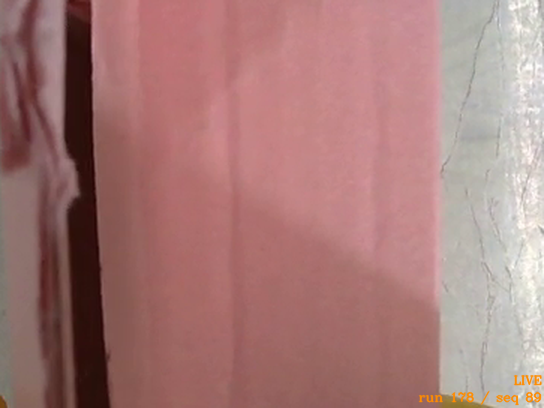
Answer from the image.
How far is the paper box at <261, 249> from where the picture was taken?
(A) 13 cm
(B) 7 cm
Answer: B
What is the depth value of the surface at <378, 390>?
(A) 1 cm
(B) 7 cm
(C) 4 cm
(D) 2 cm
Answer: B
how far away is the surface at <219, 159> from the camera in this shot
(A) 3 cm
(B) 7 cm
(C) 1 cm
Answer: B
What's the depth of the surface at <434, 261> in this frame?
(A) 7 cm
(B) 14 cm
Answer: A
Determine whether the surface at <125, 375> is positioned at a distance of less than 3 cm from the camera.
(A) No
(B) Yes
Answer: A
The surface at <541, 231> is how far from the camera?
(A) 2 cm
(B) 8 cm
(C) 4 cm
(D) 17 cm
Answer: D
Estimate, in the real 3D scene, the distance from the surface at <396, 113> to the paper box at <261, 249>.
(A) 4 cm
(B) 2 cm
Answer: B
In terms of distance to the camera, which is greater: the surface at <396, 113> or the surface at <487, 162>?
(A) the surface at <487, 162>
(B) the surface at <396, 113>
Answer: A
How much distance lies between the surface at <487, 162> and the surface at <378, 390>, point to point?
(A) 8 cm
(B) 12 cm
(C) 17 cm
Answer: B
